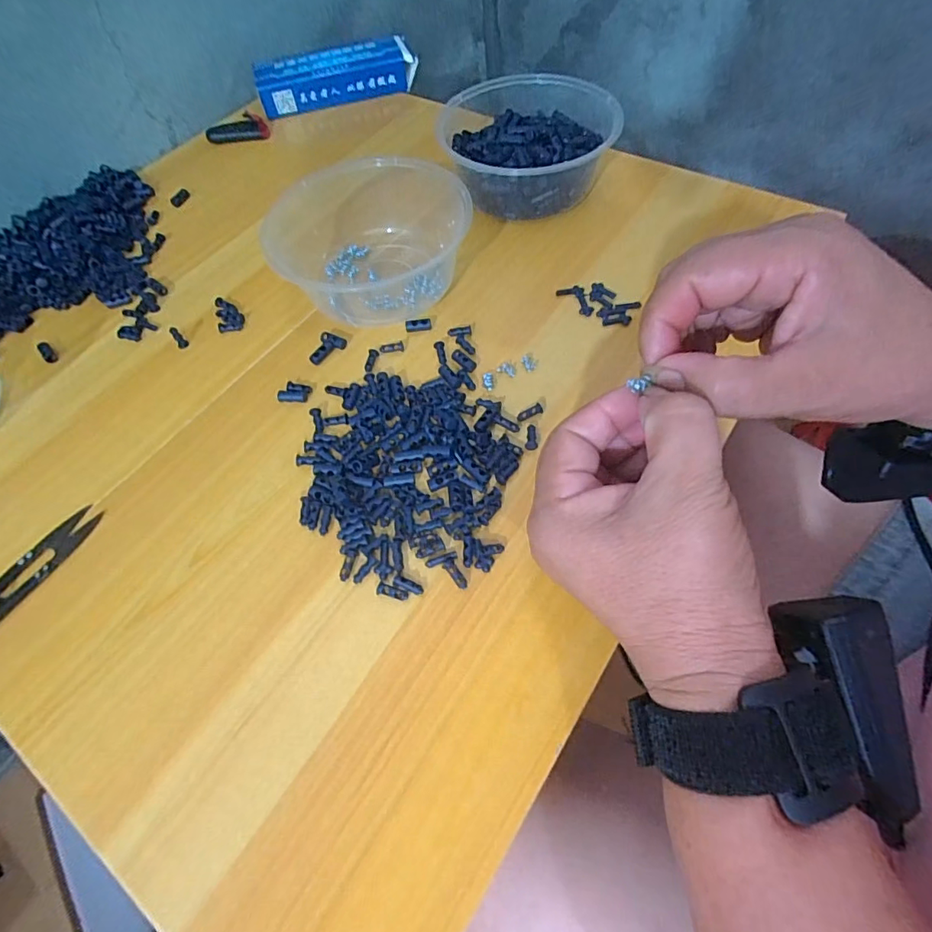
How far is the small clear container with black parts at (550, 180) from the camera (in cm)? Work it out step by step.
Opposite edges: (436, 129), (623, 129)
Actual size ≈ 15.5 cm
Size in pixels = 623 - 436 = 187 px
Focal length ≈ 510 px
Distance from the camera = focal length * actual size / size in pixels = 510 * 15.5 / 187 = 42.3 cm
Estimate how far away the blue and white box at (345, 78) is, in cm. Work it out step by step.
Opposite edges: (257, 92), (418, 60)
Actual size ≈ 17.3 cm
Size in pixels = sqrt((418 - 257)^2 + (92 - 60)^2) = 164 px
Distance from the camera = focal length * actual size / size in pixels = 510 * 17.3 / 164 = 53.8 cm
